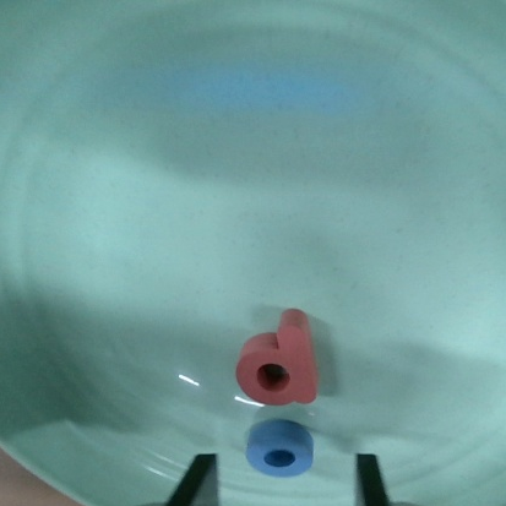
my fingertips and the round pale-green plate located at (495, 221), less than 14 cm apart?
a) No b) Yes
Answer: b
